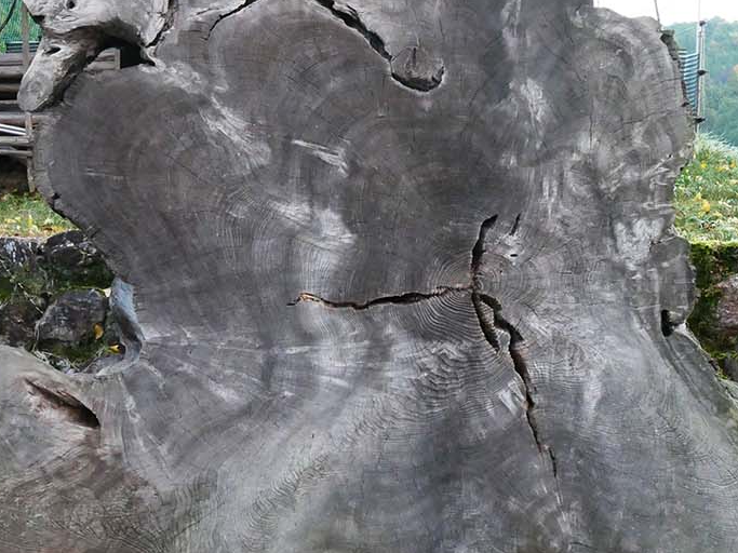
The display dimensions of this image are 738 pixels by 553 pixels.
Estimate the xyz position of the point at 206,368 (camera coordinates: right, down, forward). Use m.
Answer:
(-0.49, 0.27, 3.66)

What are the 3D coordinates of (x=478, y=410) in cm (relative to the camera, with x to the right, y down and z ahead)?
(33, 41, 377)

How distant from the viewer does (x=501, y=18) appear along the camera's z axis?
3.80 meters

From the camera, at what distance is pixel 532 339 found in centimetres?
381

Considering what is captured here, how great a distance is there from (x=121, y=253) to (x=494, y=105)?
1240 mm

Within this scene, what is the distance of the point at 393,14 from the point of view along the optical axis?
375 cm

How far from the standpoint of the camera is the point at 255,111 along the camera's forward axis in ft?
12.0

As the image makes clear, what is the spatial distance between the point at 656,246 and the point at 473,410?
2.58ft

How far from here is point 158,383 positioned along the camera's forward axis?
3.64m

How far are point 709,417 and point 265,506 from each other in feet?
4.67

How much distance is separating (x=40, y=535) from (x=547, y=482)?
1.53 m

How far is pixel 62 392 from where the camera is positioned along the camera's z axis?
141 inches

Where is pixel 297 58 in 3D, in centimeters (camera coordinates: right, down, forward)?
(-22, -67, 368)

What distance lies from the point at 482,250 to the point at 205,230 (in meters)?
0.86

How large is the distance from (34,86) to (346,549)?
1.66m

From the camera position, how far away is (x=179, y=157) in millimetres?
3602

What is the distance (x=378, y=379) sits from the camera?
3.74 meters

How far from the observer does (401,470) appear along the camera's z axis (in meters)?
3.74
